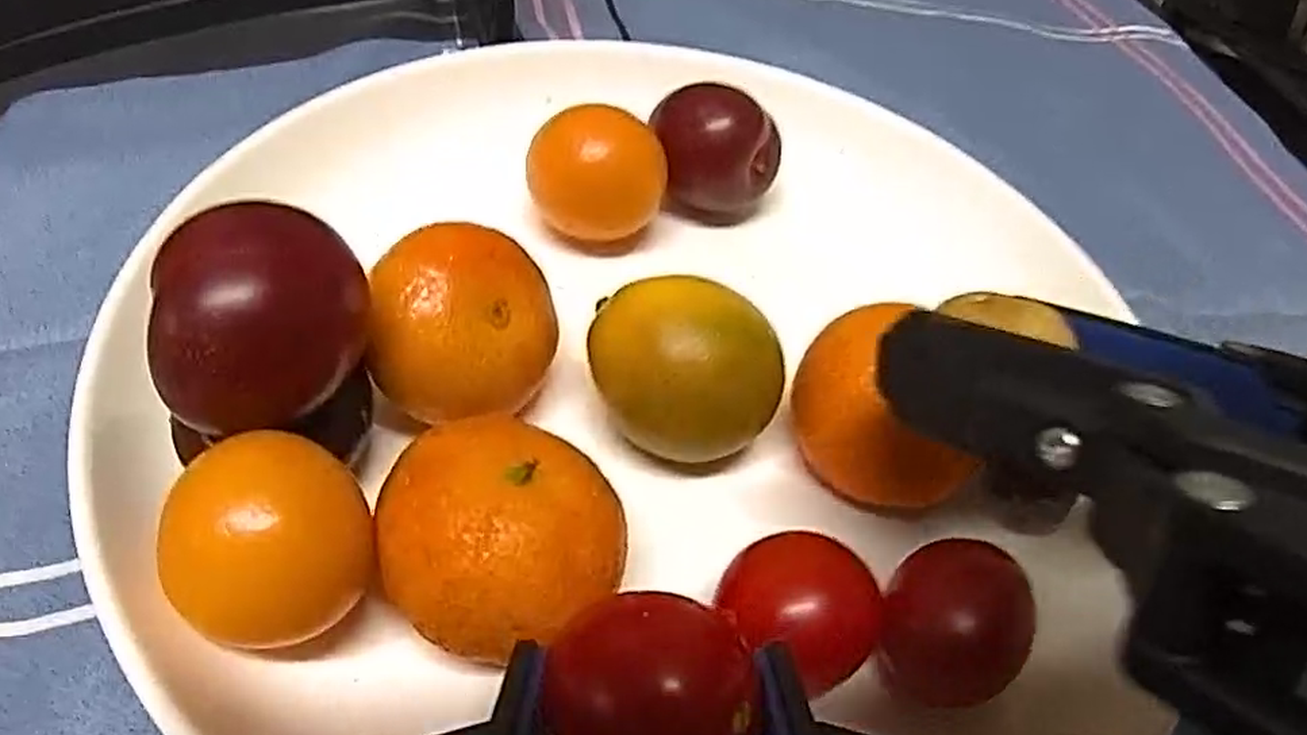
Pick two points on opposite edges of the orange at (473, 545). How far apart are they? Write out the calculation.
Real size ≈ 4.0 cm
Edges: (396, 606), (588, 458)
Size in pixels = √((588 - 396)² + (606 - 458)²) = 242 px
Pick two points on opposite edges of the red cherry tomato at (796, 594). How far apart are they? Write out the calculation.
Real size ≈ 2.9 cm
Edges: (749, 547), (863, 661)
Size in pixels = √((863 - 749)² + (661 - 547)²) = 161 px
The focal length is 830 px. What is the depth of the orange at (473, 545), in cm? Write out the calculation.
Depth = focal length × real size / size in pixels = 830 × 4.0 / 242 = 13.7 cm
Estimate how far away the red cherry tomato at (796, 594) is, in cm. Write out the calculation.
Depth = focal length × real size / size in pixels = 830 × 2.9 / 161 = 15.0 cm
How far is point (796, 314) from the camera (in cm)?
21.7
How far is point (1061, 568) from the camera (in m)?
0.173
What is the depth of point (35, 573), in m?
0.149
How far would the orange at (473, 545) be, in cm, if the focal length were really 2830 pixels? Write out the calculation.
Depth = focal length × real size / size in pixels = 2830 × 4.0 / 242 = 46.8 cm
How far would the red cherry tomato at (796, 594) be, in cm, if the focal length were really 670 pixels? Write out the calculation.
Depth = focal length × real size / size in pixels = 670 × 2.9 / 161 = 12.1 cm
